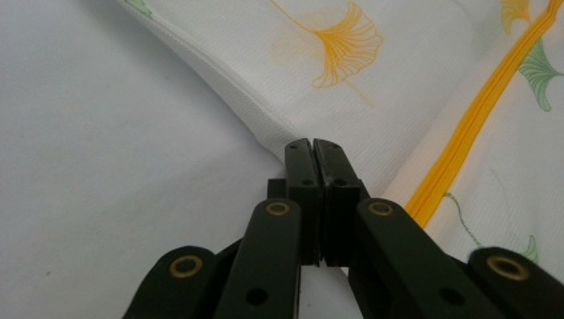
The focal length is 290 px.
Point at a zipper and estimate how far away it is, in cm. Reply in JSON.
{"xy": [422, 206], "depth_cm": 12.9}
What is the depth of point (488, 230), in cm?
13.6
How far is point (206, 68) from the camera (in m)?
0.100
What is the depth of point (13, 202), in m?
0.092
